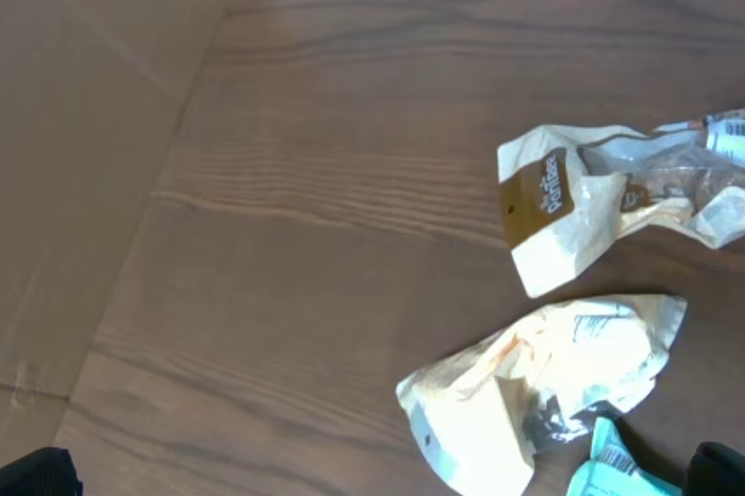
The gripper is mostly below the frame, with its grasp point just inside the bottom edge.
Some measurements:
the cream packet @ [707, 178] lateral side vs the fingertips = Right.
the cream packet @ [707, 178] distance to camera = 38.0 centimetres.
